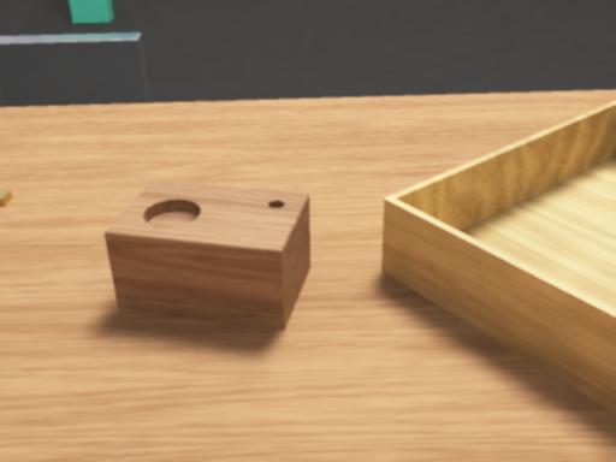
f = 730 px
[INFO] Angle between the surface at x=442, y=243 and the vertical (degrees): 0
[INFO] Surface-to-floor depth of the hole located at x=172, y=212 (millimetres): 5
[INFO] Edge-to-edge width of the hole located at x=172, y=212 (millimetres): 21
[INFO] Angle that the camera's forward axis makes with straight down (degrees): 59
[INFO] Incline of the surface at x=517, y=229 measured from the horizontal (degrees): 0
